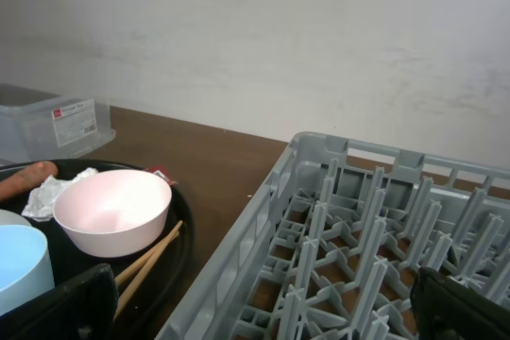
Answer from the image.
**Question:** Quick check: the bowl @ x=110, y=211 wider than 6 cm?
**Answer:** Yes.

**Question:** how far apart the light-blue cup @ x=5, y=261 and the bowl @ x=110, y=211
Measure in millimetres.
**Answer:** Around 140 mm.

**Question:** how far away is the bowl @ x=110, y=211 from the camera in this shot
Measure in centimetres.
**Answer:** Around 37.8 cm.

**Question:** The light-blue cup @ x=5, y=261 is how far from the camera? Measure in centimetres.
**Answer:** Around 24.0 cm.

